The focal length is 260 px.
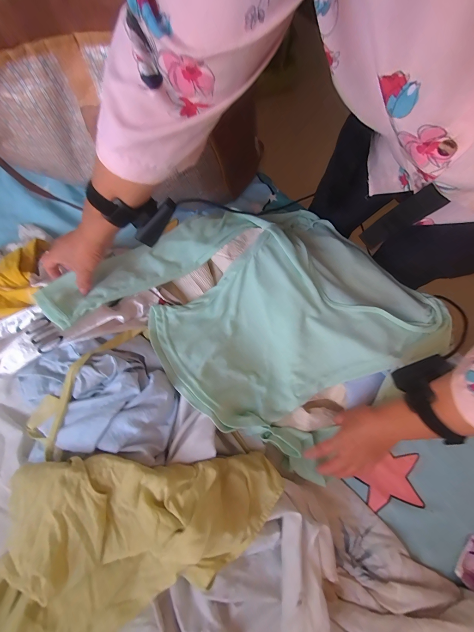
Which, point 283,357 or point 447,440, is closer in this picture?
point 447,440

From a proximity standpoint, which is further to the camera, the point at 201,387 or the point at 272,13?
the point at 201,387

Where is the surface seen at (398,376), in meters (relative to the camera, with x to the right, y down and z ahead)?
(0.234, 0.088, 0.383)

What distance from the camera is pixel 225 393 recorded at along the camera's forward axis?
44.0 centimetres

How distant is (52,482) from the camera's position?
1.078ft

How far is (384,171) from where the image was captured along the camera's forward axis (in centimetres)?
43.1

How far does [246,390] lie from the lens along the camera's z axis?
0.462m

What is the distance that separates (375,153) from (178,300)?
1.396ft

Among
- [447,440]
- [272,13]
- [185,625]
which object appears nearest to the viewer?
[272,13]

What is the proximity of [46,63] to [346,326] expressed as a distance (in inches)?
22.17

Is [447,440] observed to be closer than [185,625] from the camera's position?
Yes

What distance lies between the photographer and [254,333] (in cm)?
49.9

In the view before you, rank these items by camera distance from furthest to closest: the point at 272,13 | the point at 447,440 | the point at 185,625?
1. the point at 185,625
2. the point at 447,440
3. the point at 272,13

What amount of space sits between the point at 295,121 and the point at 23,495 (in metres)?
0.899

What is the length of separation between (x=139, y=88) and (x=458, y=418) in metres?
0.458

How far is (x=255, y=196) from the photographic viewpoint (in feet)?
2.048

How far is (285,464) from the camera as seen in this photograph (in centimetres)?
46.6

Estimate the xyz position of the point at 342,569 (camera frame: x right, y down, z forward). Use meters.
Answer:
(0.180, 0.432, 0.449)

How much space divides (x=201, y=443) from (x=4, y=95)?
542mm

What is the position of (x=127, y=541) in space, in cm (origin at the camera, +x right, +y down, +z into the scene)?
(-14.4, 29.8, 34.9)

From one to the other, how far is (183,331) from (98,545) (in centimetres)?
31.4

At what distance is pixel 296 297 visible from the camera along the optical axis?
0.491 metres

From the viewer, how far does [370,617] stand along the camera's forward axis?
42.2 cm
